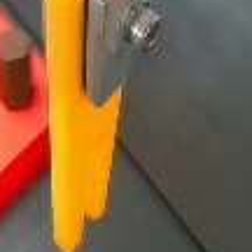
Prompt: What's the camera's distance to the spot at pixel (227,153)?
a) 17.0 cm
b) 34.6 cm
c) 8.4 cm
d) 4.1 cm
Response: b)

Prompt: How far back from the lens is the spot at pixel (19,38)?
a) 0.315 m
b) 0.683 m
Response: a)

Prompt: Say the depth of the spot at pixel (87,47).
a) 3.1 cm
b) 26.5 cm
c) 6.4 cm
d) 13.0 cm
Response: d)

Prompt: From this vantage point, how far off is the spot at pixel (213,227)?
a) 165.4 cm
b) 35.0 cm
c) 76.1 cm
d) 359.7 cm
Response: b)

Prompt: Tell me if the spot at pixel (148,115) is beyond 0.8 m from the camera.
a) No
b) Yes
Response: a)

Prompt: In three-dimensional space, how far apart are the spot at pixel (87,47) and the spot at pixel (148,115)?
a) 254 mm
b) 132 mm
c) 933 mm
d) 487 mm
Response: a)

